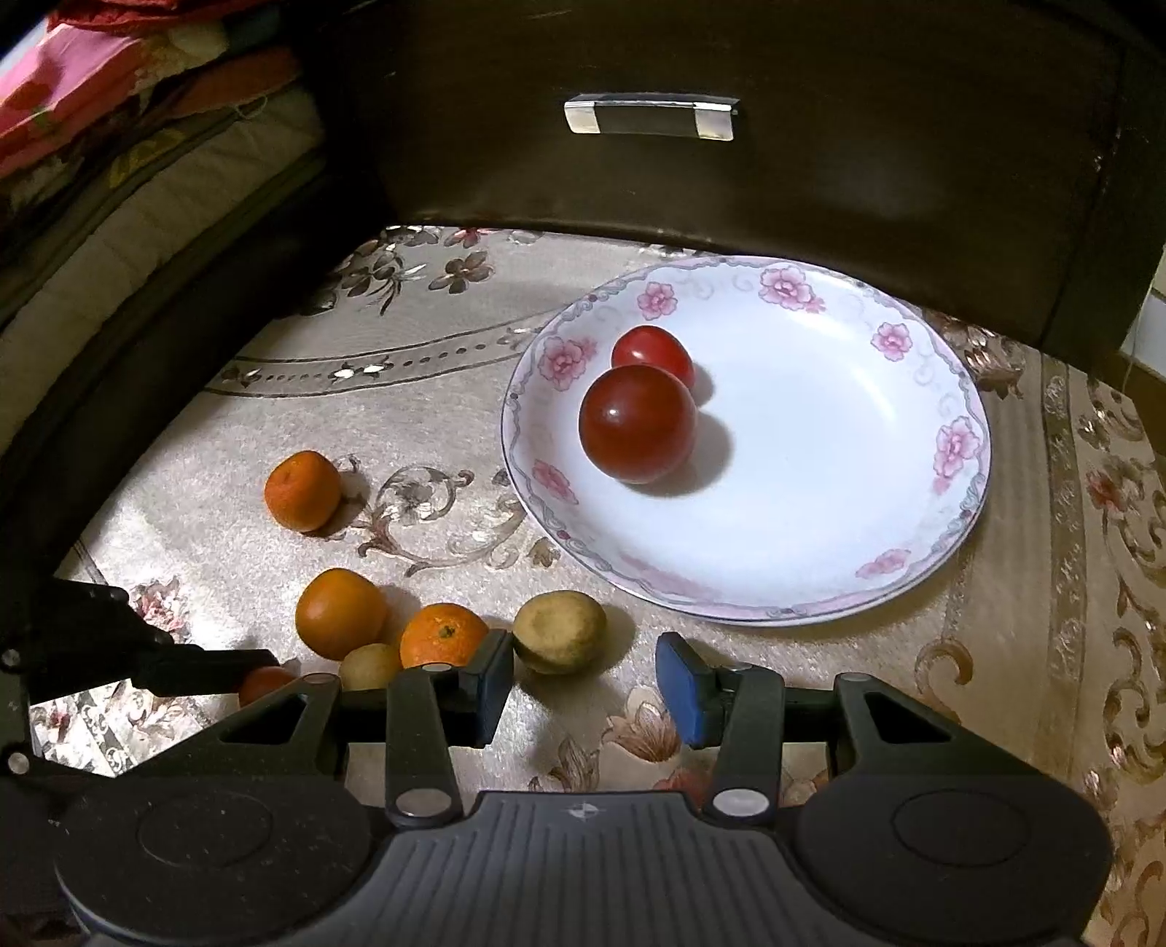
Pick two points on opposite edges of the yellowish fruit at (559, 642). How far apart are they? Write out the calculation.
True size ~ 2.4 cm
Endpoints: (559, 591), (559, 675)
Apparent size = 675 - 591 = 84 px
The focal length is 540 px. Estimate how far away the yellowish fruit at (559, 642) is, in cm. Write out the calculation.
Depth = focal length * true size / apparent size = 540 * 2.4 / 84 = 15.4 cm
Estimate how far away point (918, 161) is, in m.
0.174
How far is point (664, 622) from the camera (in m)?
0.174
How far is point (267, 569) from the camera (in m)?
0.210
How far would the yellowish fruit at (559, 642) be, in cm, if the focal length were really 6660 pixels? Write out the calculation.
Depth = focal length * true size / apparent size = 6660 * 2.4 / 84 = 190.3 cm
